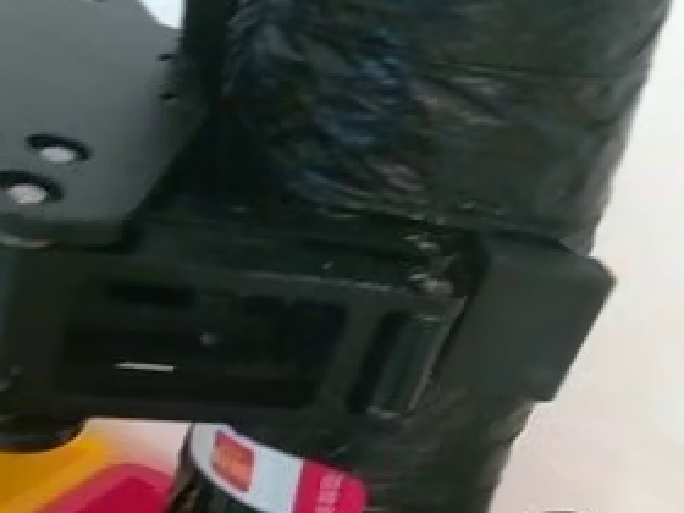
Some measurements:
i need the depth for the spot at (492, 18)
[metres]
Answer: 0.112
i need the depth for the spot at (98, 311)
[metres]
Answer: 0.112
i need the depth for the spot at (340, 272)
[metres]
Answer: 0.125
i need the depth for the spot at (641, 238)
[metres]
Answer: 0.333
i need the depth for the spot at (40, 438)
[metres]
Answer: 0.103
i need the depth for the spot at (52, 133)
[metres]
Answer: 0.120
